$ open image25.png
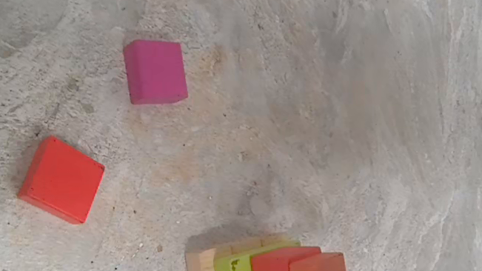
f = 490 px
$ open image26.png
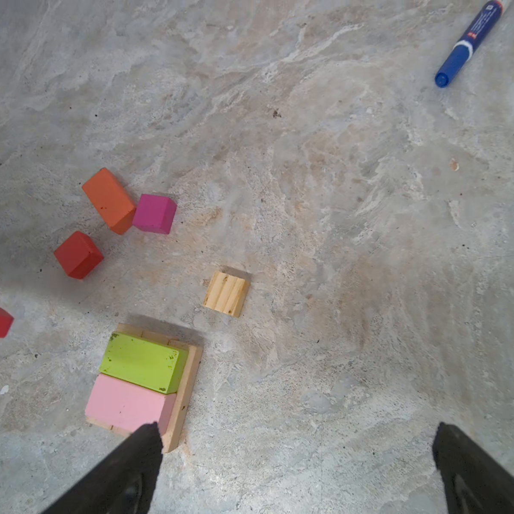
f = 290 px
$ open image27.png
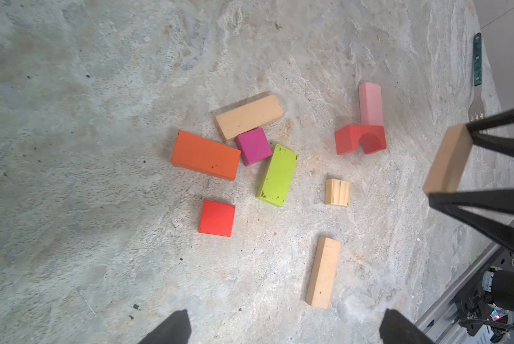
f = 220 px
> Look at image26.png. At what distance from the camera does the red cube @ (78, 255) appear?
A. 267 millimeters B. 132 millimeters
A
